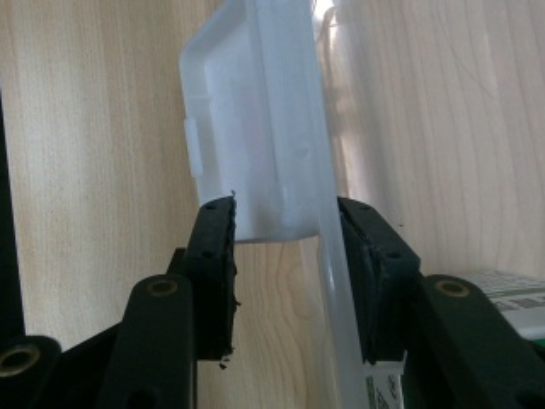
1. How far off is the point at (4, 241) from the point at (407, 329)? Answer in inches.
8.7
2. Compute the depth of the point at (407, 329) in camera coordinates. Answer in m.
0.072
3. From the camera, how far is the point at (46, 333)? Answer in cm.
16.6
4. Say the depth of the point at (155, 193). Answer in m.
0.172
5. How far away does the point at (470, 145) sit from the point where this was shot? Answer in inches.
7.1
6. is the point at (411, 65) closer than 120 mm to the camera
No.
